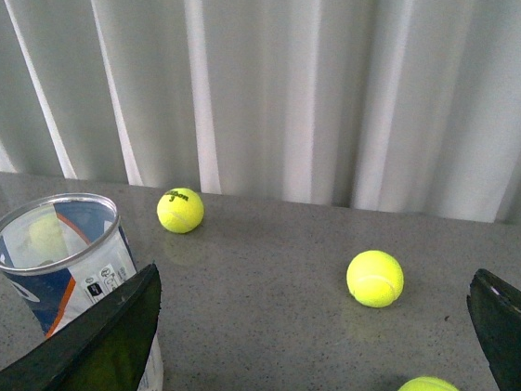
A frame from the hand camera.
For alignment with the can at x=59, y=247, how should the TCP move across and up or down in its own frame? Left 16.3cm / down 9.4cm
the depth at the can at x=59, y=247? 26.0cm
